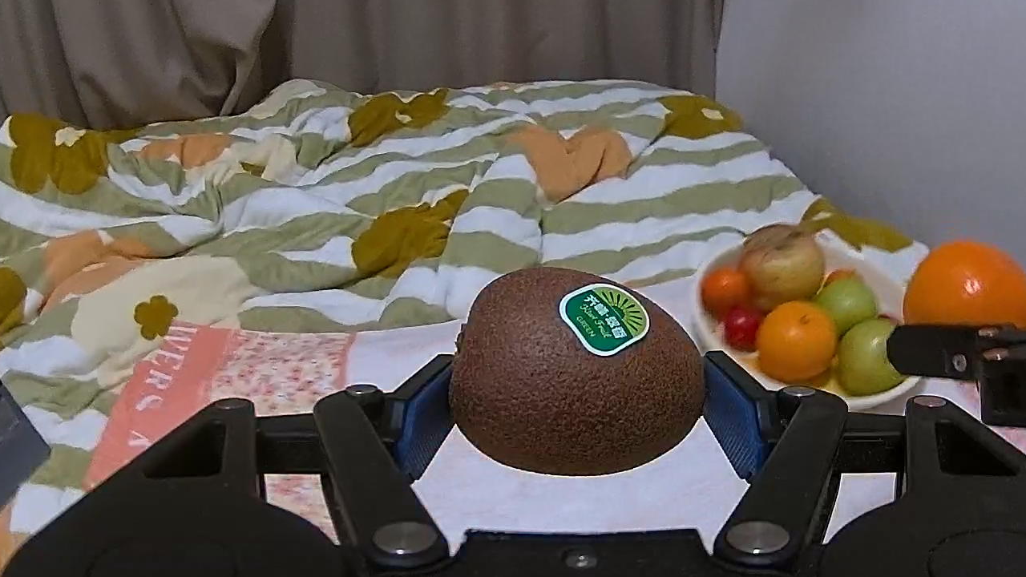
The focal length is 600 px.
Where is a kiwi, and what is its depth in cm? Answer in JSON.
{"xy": [535, 400], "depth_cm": 12.0}
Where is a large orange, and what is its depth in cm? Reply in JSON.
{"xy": [971, 284], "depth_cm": 17.5}
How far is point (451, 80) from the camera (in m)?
1.487
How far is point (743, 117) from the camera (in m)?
1.445
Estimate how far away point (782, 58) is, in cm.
125.3
